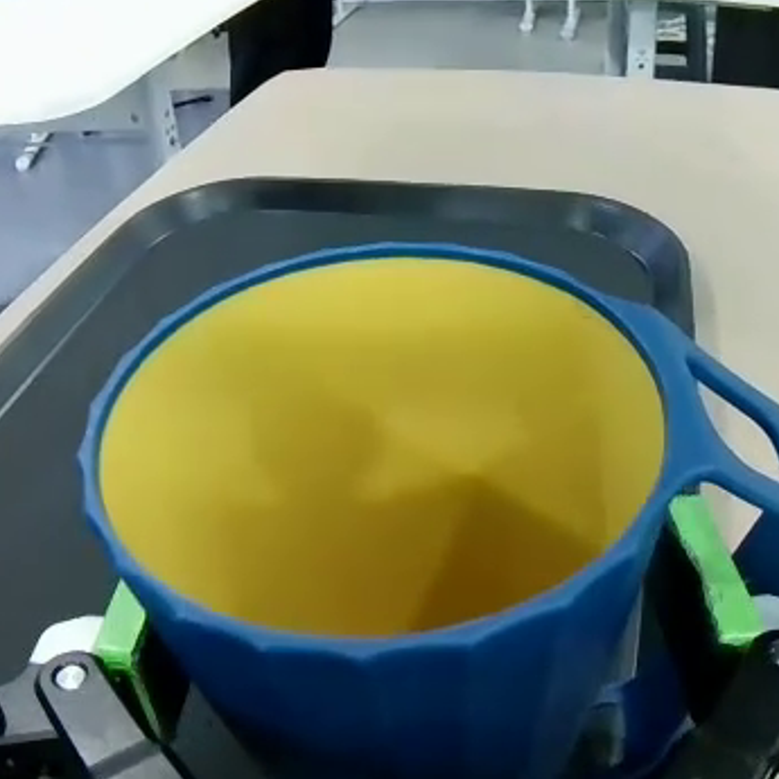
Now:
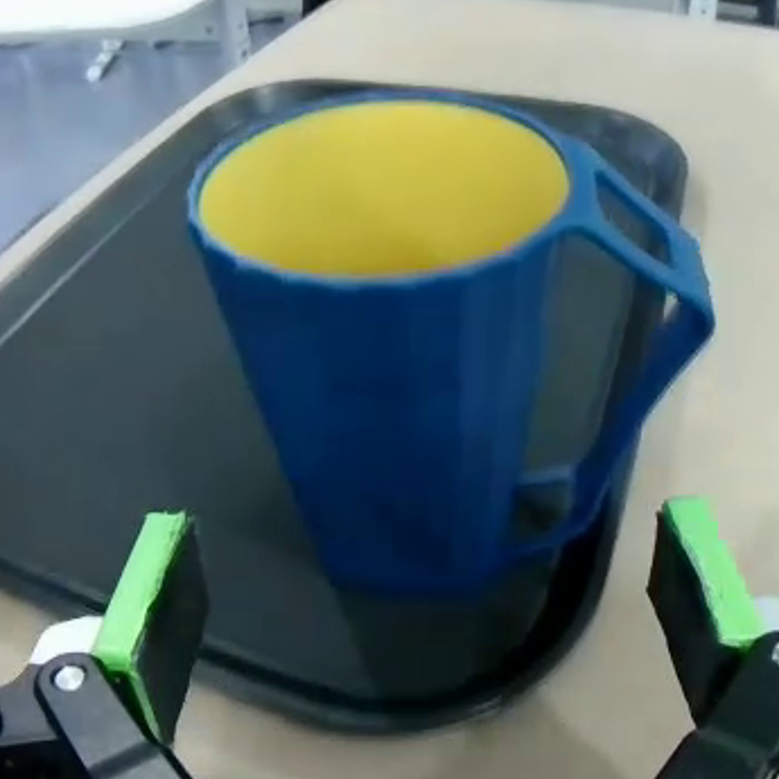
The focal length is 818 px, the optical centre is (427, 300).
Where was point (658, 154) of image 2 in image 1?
[656, 249]
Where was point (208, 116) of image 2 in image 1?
[132, 229]
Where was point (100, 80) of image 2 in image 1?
[30, 169]
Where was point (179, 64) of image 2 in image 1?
[109, 151]
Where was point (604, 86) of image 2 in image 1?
[572, 167]
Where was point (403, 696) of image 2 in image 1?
out of view
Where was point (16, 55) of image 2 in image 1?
out of view
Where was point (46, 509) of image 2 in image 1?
out of view
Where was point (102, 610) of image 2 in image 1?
out of view
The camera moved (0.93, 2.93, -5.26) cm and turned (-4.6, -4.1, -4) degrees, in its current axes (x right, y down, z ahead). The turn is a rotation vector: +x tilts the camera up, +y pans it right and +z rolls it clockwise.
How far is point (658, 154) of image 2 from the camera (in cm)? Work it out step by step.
Match in image 1: (656, 249)
Lens distortion: too large to triangulate
Depth by eye ≈ 39.5 cm
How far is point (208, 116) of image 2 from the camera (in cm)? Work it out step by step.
Match in image 1: (132, 229)
Lens distortion: too large to triangulate
Depth by eye ≈ 45.3 cm
